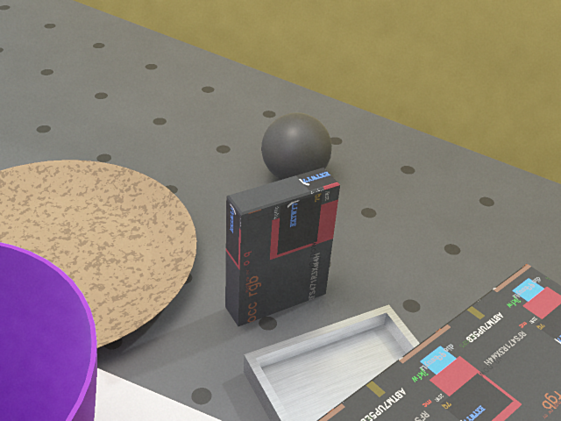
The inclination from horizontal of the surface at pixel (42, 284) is 85 degrees.
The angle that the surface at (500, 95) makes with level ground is 90 degrees.
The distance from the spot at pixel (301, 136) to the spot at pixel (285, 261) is 9.5 cm.
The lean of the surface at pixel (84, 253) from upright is 90 degrees.
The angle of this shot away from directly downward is 50 degrees.
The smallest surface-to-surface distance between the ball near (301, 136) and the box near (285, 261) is 6.3 cm.
